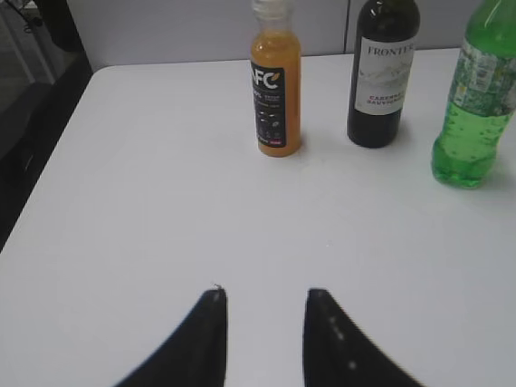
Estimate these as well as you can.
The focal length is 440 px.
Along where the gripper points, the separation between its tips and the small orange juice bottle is 0.356 meters.
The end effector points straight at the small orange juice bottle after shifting 0.015 meters to the right and 0.067 meters up.
